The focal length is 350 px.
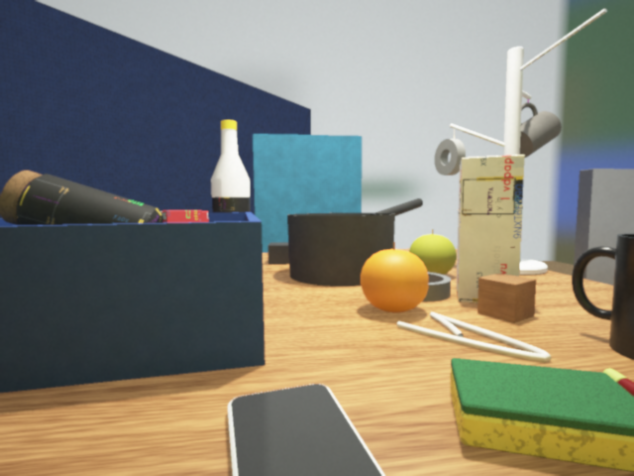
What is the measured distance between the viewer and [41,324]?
0.252 meters

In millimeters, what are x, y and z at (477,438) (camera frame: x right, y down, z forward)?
(87, 108, 187)

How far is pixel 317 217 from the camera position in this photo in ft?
1.842

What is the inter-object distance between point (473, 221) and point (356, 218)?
173mm

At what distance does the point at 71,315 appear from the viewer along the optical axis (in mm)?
256

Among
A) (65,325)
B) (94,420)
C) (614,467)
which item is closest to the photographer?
(614,467)

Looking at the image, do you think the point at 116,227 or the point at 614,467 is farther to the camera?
the point at 116,227

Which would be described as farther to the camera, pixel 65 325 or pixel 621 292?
pixel 621 292

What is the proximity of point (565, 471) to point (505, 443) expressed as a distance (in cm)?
2.7

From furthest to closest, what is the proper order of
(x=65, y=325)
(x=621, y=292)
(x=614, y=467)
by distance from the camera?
(x=621, y=292)
(x=65, y=325)
(x=614, y=467)

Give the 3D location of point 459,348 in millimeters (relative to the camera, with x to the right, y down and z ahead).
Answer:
(131, 102, 320)

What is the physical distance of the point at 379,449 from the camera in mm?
189

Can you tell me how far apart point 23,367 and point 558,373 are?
36.8cm

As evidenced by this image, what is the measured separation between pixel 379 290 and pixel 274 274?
1.031ft

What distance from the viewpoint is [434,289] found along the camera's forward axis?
471mm

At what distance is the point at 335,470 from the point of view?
0.164 m

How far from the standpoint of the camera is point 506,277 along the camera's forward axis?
41.7 centimetres

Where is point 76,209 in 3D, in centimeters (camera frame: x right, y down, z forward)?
(-23.9, -2.8, 34.5)

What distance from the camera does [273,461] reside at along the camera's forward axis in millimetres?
170

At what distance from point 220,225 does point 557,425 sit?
24.3cm

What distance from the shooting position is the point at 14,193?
0.335 metres

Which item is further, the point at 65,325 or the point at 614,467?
the point at 65,325

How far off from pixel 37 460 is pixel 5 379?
10.3 centimetres
